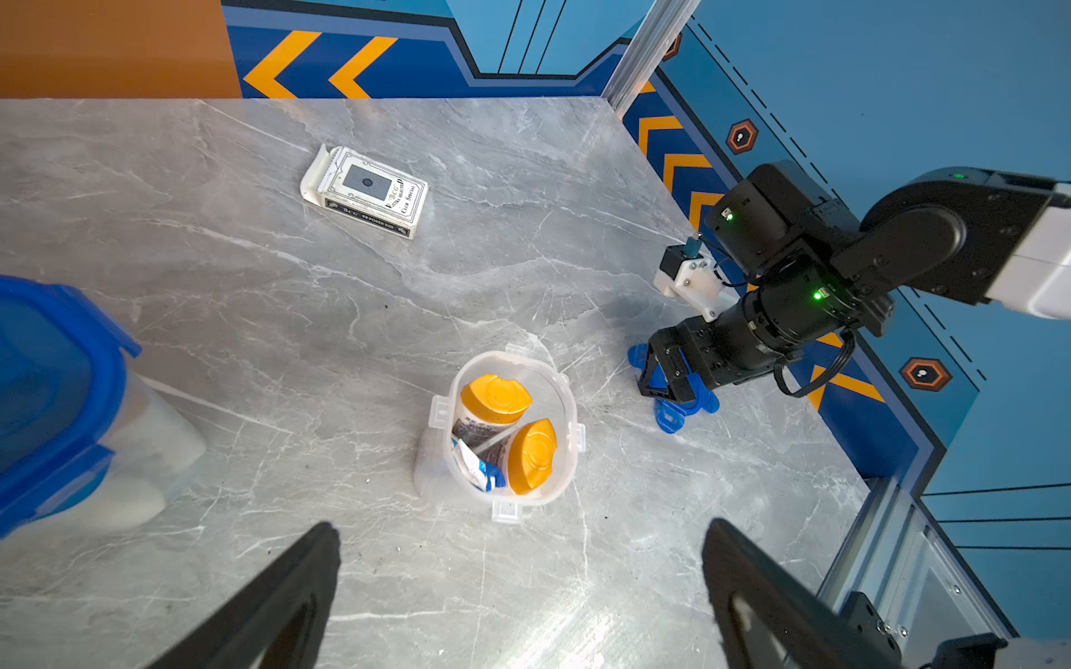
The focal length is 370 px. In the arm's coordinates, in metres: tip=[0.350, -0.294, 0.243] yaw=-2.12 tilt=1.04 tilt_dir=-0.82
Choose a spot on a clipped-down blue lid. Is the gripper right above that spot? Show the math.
Clipped-down blue lid: pixel (87, 347)
Going straight down, the gripper lands at: (399, 549)
Error right in the image ≈ -0.142 m
Error up in the image ≈ 0.061 m
Image right, in the arm's axes = (cos(yaw), sin(yaw)) = (cos(-2.12), sin(-2.12)) = (-0.522, -0.853)
Image up, in the arm's axes = (-sin(yaw), cos(yaw)) = (0.853, -0.522)
Move = error right × image right + error up × image up = -0.142 × (-0.522, -0.853) + 0.061 × (0.853, -0.522) = (0.126, 0.089) m
New position = tip + move = (0.350, -0.294) + (0.126, 0.089) = (0.476, -0.205) m
Distance to move = √(0.126² + 0.089²) = 0.154 m
Lined up (within 0.02 m)? 0.154 ≥ 0.02, so no
